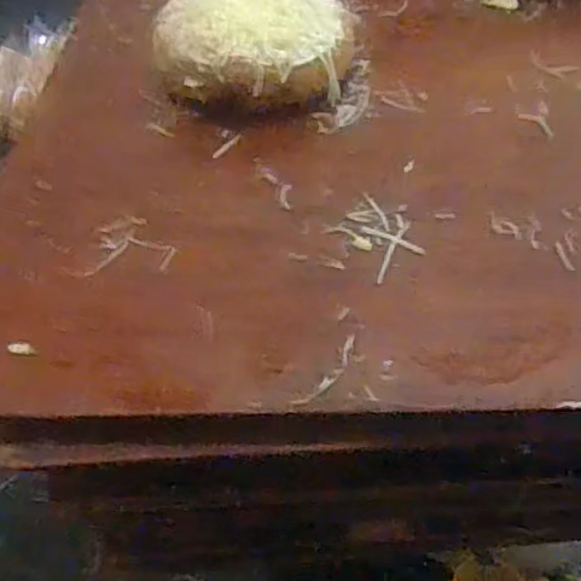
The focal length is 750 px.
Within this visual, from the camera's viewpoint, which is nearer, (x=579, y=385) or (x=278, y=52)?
(x=579, y=385)

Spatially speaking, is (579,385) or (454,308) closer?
(579,385)

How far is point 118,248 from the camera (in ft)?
1.086

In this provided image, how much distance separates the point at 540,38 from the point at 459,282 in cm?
19.7

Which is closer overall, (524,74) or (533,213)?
(533,213)

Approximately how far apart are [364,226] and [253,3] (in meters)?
0.140

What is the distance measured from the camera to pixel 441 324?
11.14 inches

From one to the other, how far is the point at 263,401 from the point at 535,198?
155 mm

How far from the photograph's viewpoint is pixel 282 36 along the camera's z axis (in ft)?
1.223

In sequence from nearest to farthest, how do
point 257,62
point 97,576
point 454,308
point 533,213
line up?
point 454,308 → point 533,213 → point 257,62 → point 97,576

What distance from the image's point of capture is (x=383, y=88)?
1.306 ft

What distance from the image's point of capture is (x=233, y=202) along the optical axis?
347 millimetres

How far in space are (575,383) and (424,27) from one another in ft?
0.850

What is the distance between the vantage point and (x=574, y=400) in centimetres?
25.3

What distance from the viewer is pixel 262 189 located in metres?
0.351

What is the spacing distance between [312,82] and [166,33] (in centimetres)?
7.5

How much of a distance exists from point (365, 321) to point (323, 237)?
53 mm

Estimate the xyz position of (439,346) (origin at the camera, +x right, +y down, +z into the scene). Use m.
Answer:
(0.056, 0.021, 0.276)

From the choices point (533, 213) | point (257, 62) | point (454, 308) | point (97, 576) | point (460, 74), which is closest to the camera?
point (454, 308)

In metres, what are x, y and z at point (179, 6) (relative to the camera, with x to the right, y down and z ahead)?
(-0.054, -0.140, 0.389)

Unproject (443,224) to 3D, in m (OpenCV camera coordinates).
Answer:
(0.067, -0.029, 0.323)

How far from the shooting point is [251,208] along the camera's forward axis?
1.125 ft

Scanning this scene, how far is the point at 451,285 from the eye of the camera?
0.297 metres
